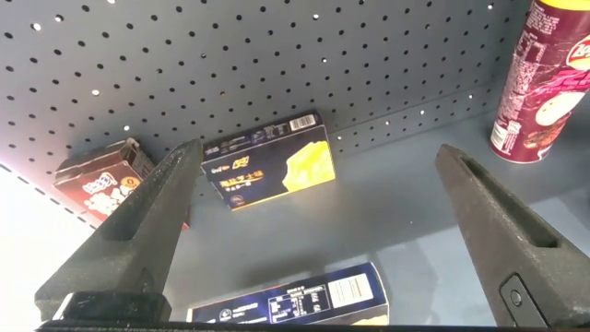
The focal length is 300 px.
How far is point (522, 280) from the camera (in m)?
0.077
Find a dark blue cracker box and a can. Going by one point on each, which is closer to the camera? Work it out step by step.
Dark blue cracker box: at (265, 162), depth ≈ 39.4 cm
Can: at (548, 81), depth ≈ 30.7 cm
Comparison: 30.7 < 39.4
Closer to the camera: can
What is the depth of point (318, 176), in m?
0.434
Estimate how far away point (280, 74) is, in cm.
35.6
